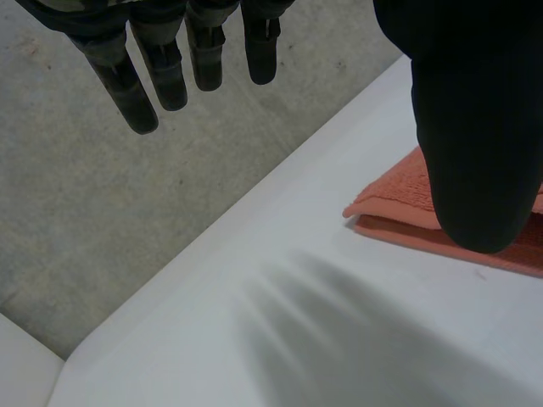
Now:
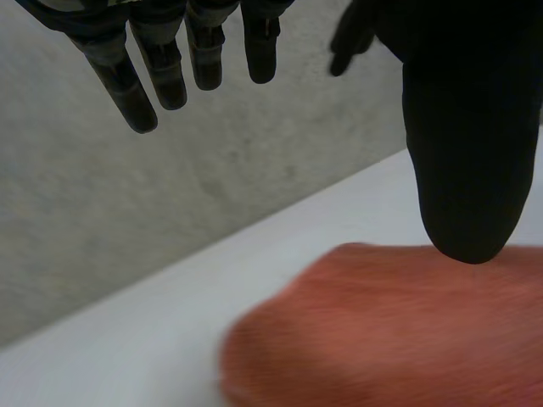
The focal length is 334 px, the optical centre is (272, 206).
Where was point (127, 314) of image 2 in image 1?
[235, 227]
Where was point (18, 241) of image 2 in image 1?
[123, 193]
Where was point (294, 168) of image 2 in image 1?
[344, 61]
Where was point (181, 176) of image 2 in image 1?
[239, 99]
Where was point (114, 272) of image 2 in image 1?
[209, 203]
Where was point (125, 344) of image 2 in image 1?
[246, 243]
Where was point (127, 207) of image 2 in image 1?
[201, 141]
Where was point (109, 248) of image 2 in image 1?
[197, 182]
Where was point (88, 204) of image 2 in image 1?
[168, 147]
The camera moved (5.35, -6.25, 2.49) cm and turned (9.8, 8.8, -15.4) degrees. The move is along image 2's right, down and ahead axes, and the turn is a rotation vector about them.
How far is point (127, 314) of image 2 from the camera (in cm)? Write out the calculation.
Same point in image 1: (235, 227)
Lens distortion: small
Without the rotation = (235, 227) rotated by (-9.8, -8.8, 15.4) degrees = (168, 268)
Shift in y = 268 - 314 = -46 px
Pixels from centre = 268 - 206 = 62 px
Depth = (focal length * move down - pixels from centre * move ahead) / shift = (334 * (-6.25) - 62 * 2.49) / (-46) = (-2087.5 - 154.38) / (-46) = -2241.88 / (-46) = 48.7 cm
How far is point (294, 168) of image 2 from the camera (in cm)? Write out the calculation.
Same point in image 1: (344, 61)
Lens distortion: small
Without the rotation = (344, 61) rotated by (-9.8, -8.8, 15.4) degrees = (315, 143)
Shift in y = 143 - 168 = -25 px
Pixels from centre = 143 - 206 = -63 px
Depth = (focal length * move down - pixels from centre * move ahead) / shift = (334 * (-6.25) - (-63) * 2.49) / (-25) = (-2087.5 - (-156.87)) / (-25) = -1930.63 / (-25) = 77.2 cm
